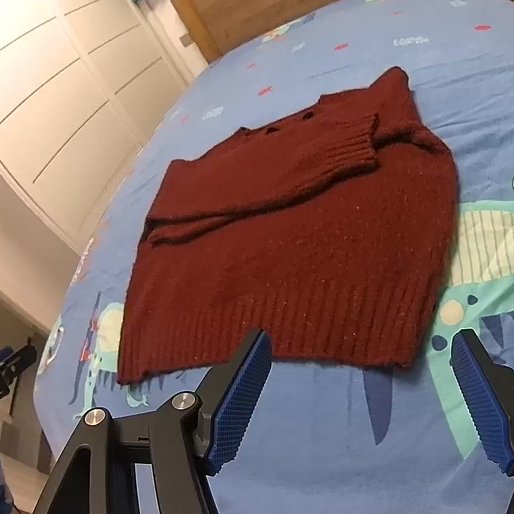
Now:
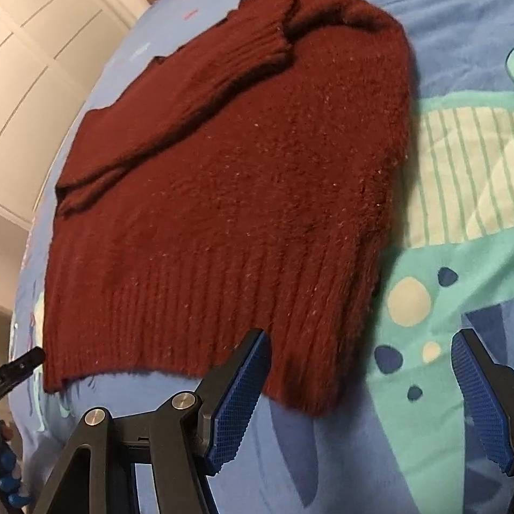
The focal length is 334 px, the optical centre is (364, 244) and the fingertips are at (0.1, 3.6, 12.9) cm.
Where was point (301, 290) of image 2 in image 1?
[392, 305]
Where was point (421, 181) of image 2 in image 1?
[459, 252]
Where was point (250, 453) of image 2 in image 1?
[343, 408]
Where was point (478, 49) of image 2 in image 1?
[497, 171]
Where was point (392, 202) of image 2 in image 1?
[445, 260]
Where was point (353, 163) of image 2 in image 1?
[423, 239]
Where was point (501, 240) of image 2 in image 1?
[501, 282]
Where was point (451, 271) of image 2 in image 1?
[474, 297]
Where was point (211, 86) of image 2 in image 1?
[318, 173]
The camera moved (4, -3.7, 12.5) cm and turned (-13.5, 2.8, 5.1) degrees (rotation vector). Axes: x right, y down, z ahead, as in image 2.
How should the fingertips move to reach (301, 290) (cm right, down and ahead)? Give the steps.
In image 1: (392, 305)
Lens distortion: small
Without the rotation = (392, 305) rotated by (13.5, -2.8, -5.1) degrees = (377, 224)
Disparity in x = 377 − 301 = 76 px
Pixels from centre = 377 − 364 = 13 px
Depth = (focal length × move right − pixels from centre × move ahead) / disparity = (334 × 4 − 13 × 12.5) / 76 = (1336 − 162.5) / 76 = 1173.5 / 76 = 15.4 cm
Right of the camera = (x − centre x) × depth / focal length = (301 − 364) × 15.4 / 334 = -2.9 cm
Down from the camera = (y − centre y) × depth / focal length = (290 − 244) × 15.4 / 334 = 2.1 cm
Offset = (right, down, depth) − fingertips = (-2.9, 2.1, 15.4) − (0.1, 3.6, 12.9) = (-3.0, -1.5, 2.5) cm
Between the fingers? no
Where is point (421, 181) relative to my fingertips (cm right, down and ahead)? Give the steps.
In image 1: (459, 252)
Lens distortion: too large to triangulate
Depth ≈ 15.9 cm
Right of the camera = (x − centre x) × depth / focal length = (421 − 364) × 15.9 / 334 = 2.7 cm
Down from the camera = (y − centre y) × depth / focal length = (181 − 244) × 15.9 / 334 = -3.0 cm
Offset = (right, down, depth) − fingertips = (2.7, -3.0, 15.9) − (0.1, 3.6, 12.9) = (2.6, -6.6, 3.0) cm
Between the fingers? no
